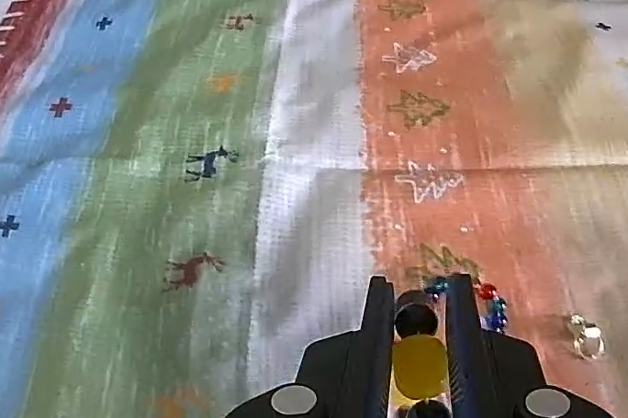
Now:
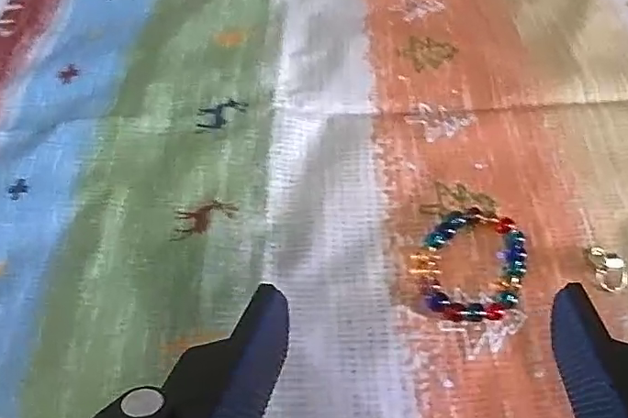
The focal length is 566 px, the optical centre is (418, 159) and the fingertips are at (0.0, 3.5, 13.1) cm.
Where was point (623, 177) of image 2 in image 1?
[605, 245]
